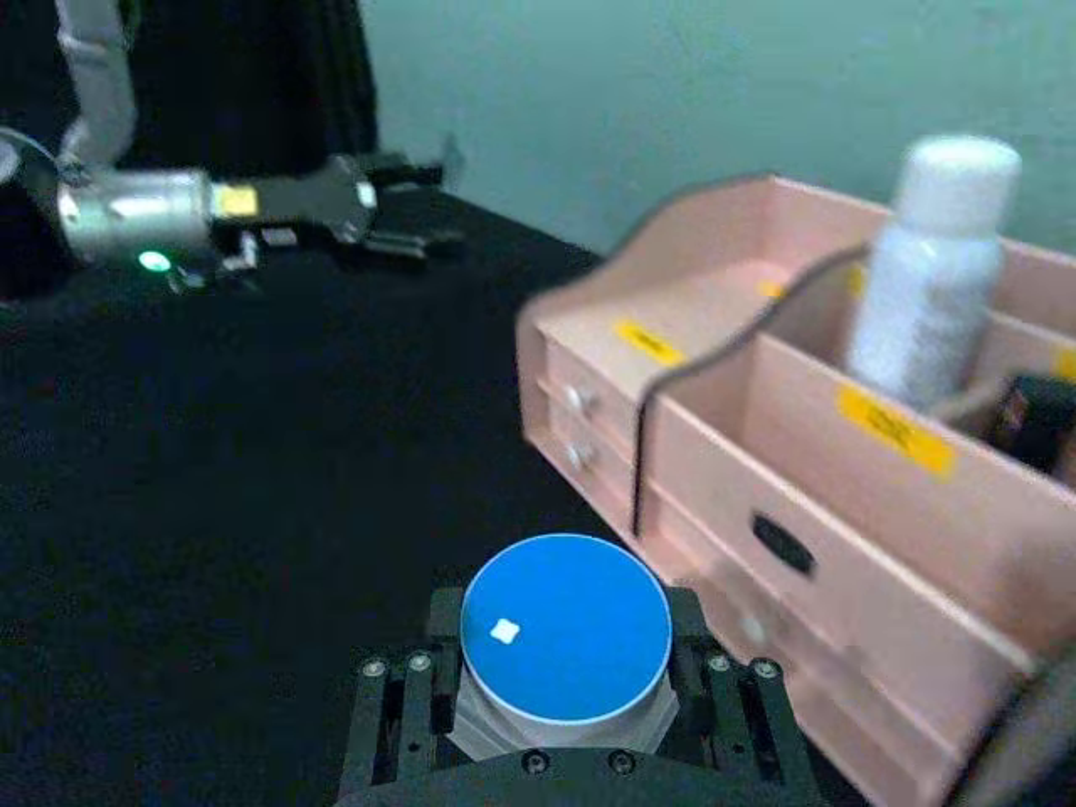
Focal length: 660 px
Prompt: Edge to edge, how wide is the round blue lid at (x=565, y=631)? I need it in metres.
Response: Probably around 0.046 meters.

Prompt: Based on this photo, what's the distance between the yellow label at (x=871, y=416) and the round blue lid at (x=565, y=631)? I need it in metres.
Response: roughly 0.177 meters

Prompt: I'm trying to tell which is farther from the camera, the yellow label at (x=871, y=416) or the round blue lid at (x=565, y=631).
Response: The yellow label, it's more distant.

